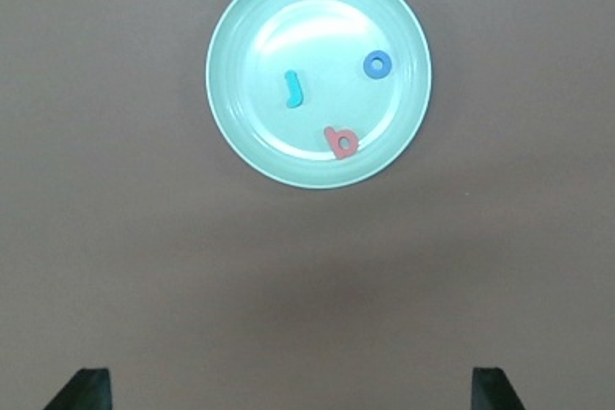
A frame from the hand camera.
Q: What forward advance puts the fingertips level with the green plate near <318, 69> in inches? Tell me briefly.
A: 15.6 inches forward.
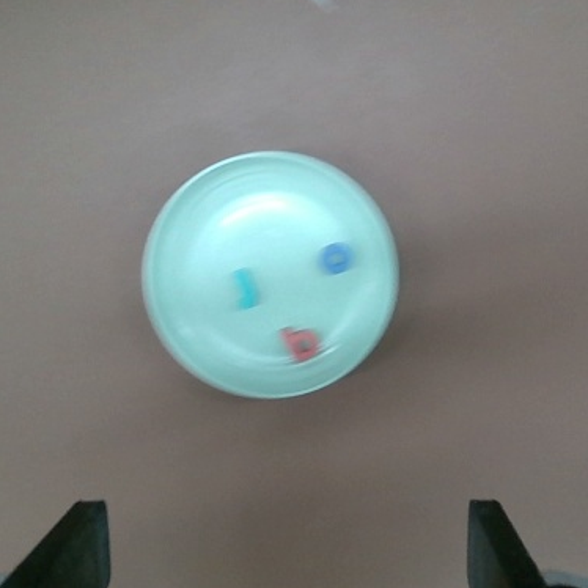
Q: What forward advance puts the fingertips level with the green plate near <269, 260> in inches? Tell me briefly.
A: 13.4 inches forward.
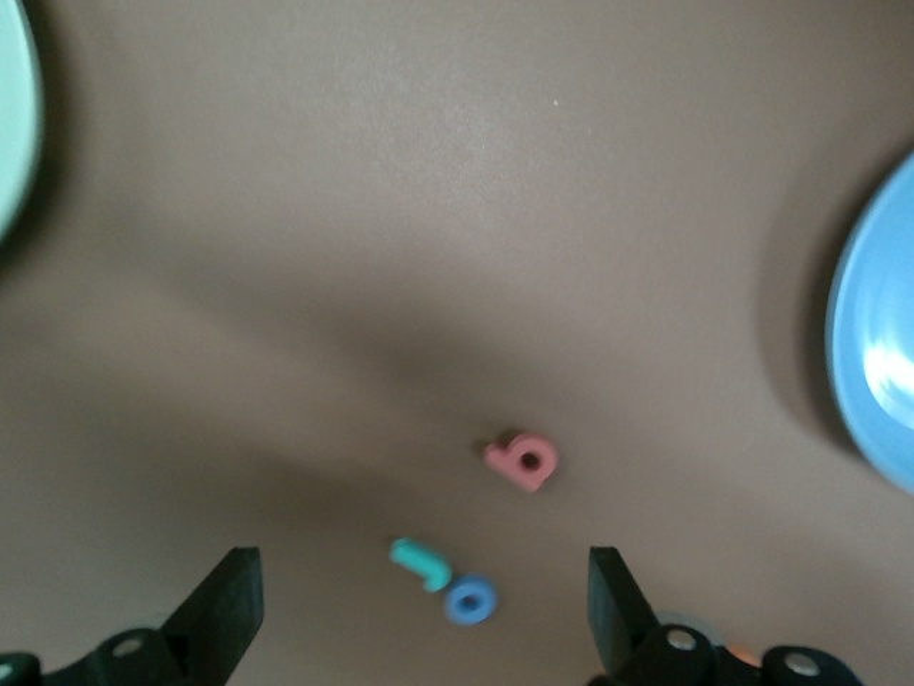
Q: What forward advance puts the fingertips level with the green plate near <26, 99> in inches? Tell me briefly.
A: 2.3 inches forward.
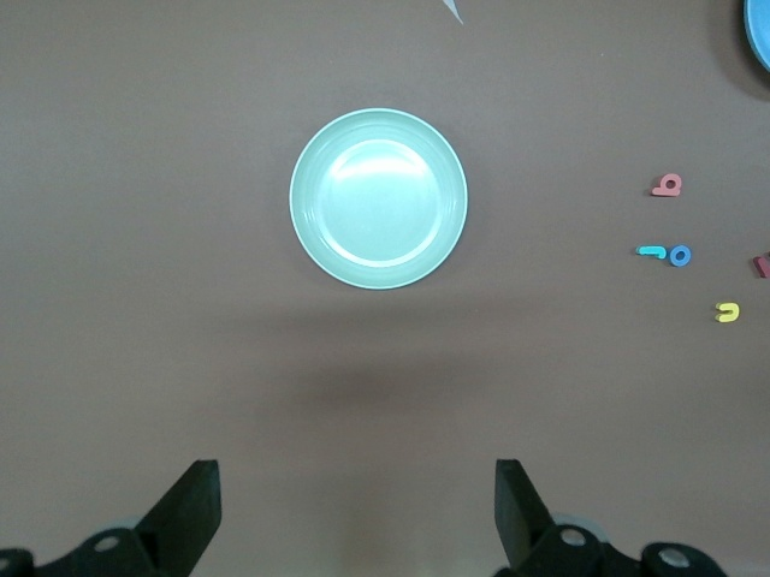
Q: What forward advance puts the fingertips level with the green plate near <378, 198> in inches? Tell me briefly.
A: 15.1 inches forward.
